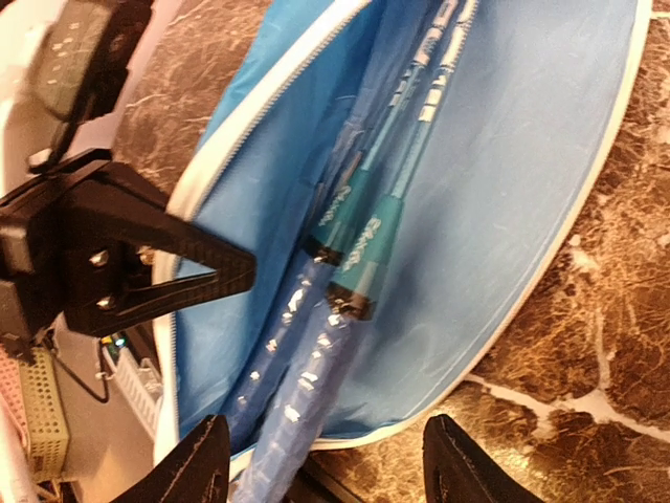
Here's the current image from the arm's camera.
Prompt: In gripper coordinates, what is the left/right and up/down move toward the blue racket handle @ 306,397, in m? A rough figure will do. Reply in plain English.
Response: The in-plane displacement from the gripper axis to the blue racket handle @ 306,397 amounts to 0.01 m to the left and 0.03 m down.

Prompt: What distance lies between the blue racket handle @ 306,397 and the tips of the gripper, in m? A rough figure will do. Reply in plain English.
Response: The distance separating the blue racket handle @ 306,397 from the fingertips is 0.05 m.

